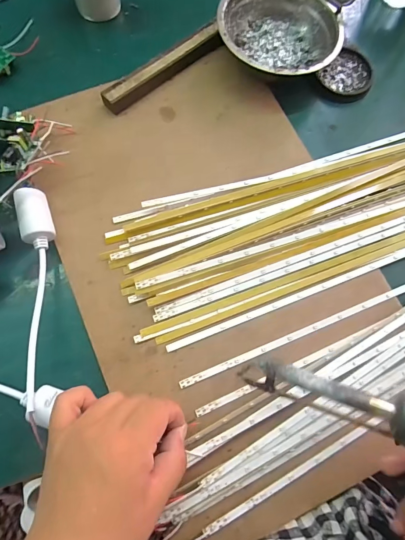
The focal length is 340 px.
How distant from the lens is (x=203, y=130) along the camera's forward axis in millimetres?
352

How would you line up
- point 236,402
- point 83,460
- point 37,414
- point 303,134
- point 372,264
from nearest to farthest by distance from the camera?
point 83,460, point 37,414, point 236,402, point 372,264, point 303,134

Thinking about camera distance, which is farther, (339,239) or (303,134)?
(303,134)

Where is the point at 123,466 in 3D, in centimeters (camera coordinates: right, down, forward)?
(-4.6, 11.5, 20.1)

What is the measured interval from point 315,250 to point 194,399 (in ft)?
0.56

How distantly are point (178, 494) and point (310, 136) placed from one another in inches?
13.77

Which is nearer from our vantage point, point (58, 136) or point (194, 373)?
point (194, 373)

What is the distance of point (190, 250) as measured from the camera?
30.8 centimetres

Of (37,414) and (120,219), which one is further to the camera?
(120,219)

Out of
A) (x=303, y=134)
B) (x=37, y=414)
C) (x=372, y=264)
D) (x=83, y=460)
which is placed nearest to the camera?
(x=83, y=460)

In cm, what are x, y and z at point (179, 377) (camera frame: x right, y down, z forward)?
(-1.9, 8.9, 28.6)

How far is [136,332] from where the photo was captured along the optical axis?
0.29 metres

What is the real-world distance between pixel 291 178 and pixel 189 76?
157mm

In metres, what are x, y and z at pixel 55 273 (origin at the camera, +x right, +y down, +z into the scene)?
(-0.139, 0.004, 0.324)

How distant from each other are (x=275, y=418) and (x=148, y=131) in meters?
0.29

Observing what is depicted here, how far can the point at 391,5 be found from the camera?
413mm

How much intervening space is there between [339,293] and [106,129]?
278mm

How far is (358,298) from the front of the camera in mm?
314

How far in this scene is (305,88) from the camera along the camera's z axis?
37.4cm

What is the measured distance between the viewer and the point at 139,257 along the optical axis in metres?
0.31

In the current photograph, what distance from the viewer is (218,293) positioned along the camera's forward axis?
30.3cm

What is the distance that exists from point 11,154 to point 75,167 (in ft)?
0.19

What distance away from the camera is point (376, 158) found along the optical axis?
0.34 meters
